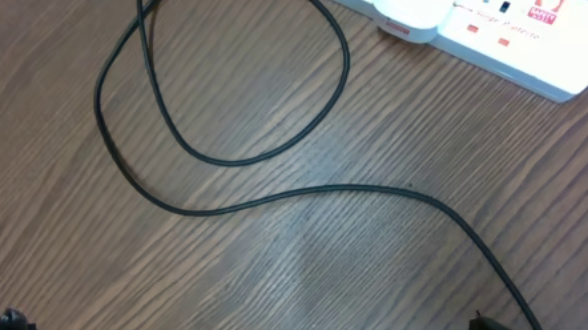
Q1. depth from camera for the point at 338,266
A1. I'd estimate 13.1 inches.

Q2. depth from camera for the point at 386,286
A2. I'd estimate 12.8 inches.

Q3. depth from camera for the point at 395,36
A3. I'd estimate 13.9 inches.

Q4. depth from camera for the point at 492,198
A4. I'd estimate 12.8 inches.

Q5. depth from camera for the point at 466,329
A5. I'd estimate 12.4 inches.

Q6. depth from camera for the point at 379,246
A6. I'd estimate 13.0 inches.

